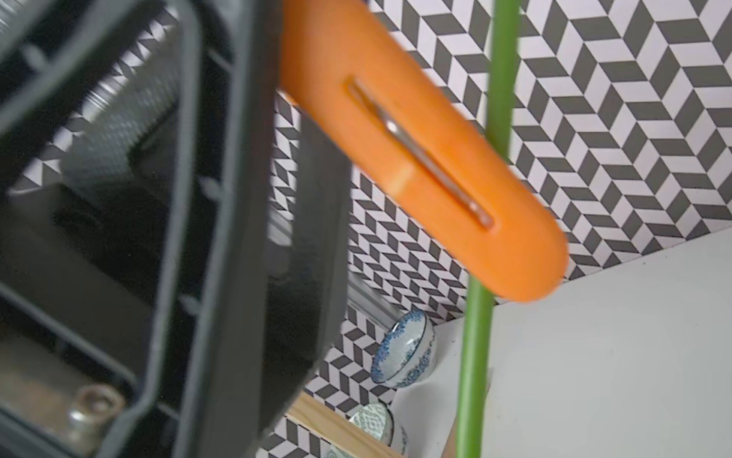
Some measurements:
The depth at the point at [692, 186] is 425 millimetres.
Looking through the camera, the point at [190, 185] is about 70 millimetres away.
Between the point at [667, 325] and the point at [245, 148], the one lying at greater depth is the point at [667, 325].
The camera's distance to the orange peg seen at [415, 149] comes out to 74 millimetres.
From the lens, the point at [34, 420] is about 74 millimetres away.
